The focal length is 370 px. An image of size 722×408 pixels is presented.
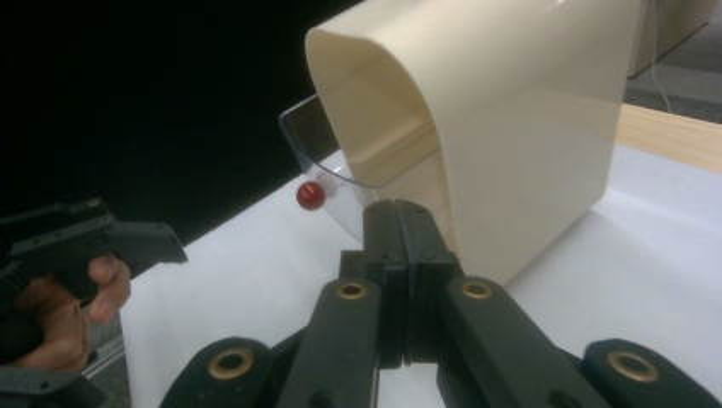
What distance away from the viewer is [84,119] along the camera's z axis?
2.490 ft

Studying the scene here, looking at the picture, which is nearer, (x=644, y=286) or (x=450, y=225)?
(x=450, y=225)

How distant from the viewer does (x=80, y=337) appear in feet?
0.750

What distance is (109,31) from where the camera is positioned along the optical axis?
0.714 m

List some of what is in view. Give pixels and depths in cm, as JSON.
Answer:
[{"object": "cabinet", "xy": [511, 128], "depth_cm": 19.0}]

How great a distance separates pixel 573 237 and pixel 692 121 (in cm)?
22.4

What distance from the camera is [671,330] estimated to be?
23.7 centimetres

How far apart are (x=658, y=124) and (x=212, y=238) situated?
1.698 ft

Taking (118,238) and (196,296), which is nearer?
(118,238)

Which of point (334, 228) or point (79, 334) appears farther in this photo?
point (334, 228)

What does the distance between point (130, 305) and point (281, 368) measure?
16.53 inches

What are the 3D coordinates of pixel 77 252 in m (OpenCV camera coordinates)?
(-0.156, 0.027, 0.202)

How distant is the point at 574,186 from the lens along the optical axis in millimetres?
262

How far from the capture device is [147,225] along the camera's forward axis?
0.660 feet

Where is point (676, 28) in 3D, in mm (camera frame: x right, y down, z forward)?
(1314, -731, 1529)

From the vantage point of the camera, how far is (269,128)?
3.307 ft

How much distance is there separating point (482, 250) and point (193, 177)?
88.9 cm

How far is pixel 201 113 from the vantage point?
2.903 feet
